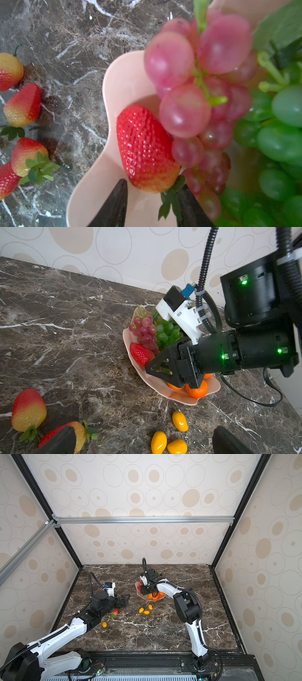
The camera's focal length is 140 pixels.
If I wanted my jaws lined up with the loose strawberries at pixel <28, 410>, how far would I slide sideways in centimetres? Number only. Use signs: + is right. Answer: -15.8
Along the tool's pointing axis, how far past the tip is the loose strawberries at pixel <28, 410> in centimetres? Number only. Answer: 8.3
